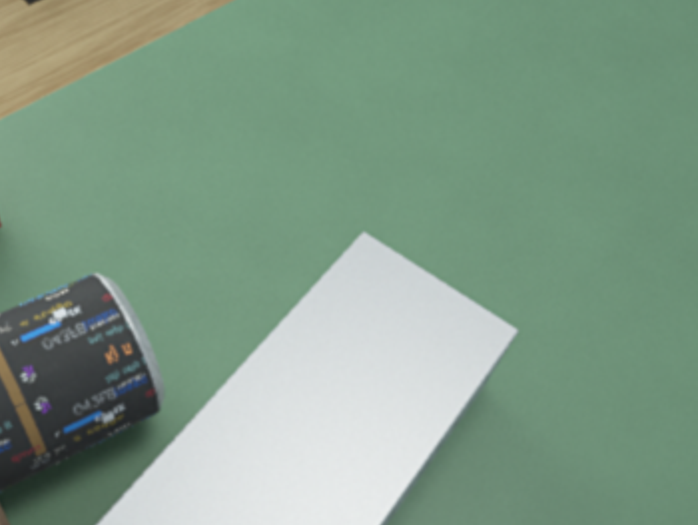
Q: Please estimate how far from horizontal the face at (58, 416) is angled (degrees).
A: Around 55 deg.
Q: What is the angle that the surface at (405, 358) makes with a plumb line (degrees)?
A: Around 90 deg.
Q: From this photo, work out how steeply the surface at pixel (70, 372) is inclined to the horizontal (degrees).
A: Around 31 deg.
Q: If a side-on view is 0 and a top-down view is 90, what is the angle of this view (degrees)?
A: Around 54 deg.
